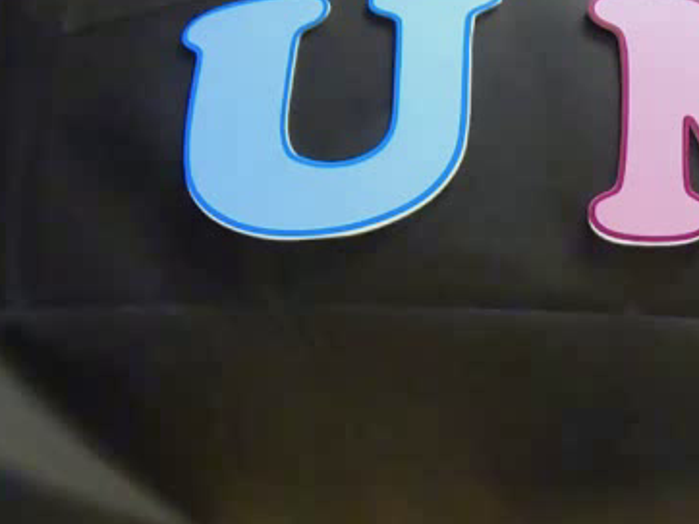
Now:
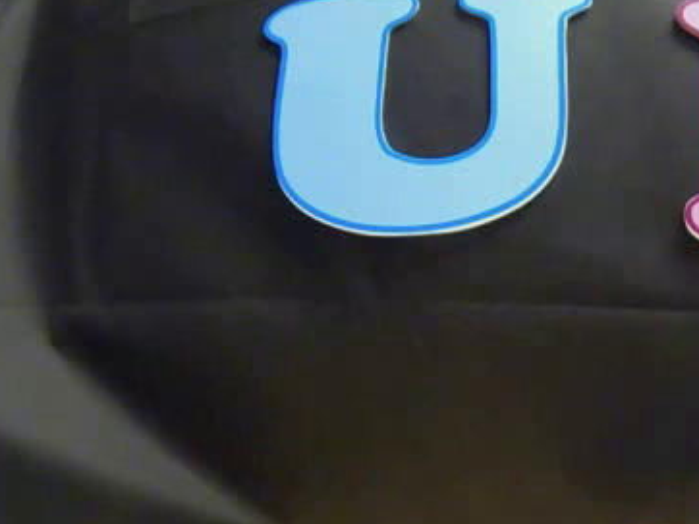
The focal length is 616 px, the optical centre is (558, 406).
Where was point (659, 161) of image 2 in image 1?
[567, 158]
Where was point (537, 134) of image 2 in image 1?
[439, 134]
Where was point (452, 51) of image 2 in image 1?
[359, 52]
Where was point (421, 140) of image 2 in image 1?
[324, 142]
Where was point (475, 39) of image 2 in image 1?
[382, 40]
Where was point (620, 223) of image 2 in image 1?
[525, 222]
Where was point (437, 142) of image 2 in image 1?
[339, 144]
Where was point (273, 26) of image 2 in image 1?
[191, 33]
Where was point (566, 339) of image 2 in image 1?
[468, 342]
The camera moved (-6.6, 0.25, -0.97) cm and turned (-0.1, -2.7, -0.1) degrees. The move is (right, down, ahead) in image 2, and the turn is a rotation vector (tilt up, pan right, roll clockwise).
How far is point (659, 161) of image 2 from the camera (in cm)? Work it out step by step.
In image 1: (567, 158)
Lens distortion: too large to triangulate
Depth by eye ≈ 54.9 cm
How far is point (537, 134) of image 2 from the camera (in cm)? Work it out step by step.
In image 1: (439, 134)
Lens distortion: too large to triangulate
Depth by eye ≈ 53.1 cm
